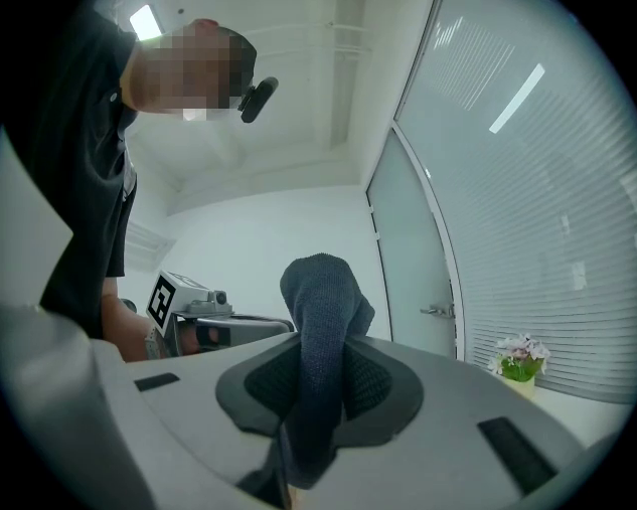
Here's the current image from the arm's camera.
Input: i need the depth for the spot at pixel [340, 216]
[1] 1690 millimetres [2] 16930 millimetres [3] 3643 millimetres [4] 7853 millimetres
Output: [1] 1690 millimetres
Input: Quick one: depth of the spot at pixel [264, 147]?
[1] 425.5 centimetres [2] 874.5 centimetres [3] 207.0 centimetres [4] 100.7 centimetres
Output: [3] 207.0 centimetres
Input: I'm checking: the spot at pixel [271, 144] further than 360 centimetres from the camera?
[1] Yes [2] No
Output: [2] No
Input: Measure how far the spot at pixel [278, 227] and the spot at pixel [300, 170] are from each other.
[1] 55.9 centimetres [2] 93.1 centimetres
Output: [2] 93.1 centimetres
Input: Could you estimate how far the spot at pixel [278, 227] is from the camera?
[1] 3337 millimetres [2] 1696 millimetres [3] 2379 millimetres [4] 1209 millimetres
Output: [2] 1696 millimetres
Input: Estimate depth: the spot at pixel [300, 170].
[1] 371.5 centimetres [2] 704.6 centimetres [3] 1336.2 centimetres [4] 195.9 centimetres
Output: [4] 195.9 centimetres
